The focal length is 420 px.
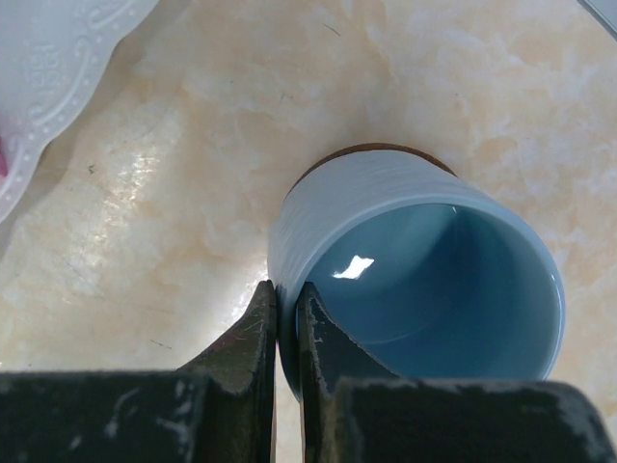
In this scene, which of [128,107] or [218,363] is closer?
[218,363]

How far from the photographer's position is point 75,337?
224 mm

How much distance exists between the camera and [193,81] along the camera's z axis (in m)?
0.197

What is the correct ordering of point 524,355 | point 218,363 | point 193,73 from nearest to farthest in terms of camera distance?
1. point 218,363
2. point 524,355
3. point 193,73

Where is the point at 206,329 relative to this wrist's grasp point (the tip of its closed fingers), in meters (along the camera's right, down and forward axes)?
(-0.051, 0.033, 0.083)

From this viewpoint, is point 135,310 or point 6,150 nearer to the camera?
point 6,150

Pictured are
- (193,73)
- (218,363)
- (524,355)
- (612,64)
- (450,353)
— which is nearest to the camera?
(218,363)

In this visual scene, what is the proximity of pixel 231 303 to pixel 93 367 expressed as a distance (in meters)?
0.086

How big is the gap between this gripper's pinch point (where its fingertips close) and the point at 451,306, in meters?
0.079

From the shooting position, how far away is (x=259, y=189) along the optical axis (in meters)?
0.214

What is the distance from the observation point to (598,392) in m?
0.276

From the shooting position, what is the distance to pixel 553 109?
0.724ft

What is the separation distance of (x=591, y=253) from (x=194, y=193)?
23.1 centimetres

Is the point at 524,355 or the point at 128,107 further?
the point at 128,107

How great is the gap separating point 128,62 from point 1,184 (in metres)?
0.078

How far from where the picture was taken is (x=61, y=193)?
20.3 centimetres

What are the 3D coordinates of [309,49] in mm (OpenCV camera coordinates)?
(1, -87, 199)

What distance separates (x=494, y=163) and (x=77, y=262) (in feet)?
0.743

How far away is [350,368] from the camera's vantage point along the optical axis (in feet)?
0.250

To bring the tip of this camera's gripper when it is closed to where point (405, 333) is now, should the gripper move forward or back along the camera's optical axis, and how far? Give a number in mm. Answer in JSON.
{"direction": "forward", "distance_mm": 39}

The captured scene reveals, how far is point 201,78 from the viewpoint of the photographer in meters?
0.197

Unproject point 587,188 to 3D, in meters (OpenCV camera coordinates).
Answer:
(0.157, -0.024, 0.235)

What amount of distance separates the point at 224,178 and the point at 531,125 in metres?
0.164

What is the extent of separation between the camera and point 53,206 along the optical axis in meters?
0.205

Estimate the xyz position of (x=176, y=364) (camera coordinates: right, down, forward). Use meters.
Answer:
(-0.075, 0.076, 0.236)

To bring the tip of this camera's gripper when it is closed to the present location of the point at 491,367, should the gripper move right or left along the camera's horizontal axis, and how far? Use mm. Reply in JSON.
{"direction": "right", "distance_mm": 75}

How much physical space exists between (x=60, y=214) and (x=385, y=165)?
0.162 meters
